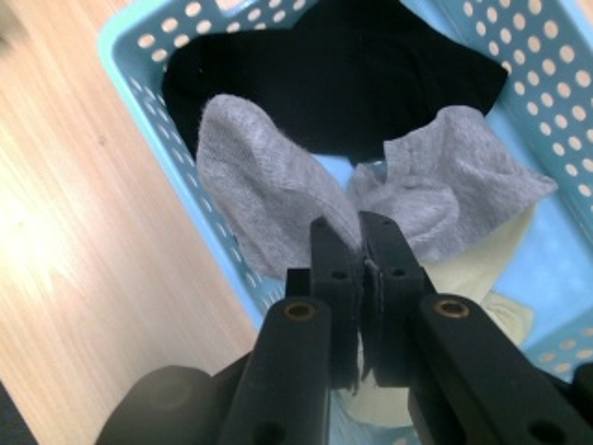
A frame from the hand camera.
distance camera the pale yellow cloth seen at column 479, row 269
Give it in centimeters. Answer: 25.6 centimeters.
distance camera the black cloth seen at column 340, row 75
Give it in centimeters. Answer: 25.9 centimeters.
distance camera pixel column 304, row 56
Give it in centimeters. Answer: 26.1 centimeters.
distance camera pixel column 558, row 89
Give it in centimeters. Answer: 21.4 centimeters.
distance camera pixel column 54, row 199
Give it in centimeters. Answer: 29.0 centimeters.
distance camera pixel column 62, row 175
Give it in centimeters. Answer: 29.0 centimeters.
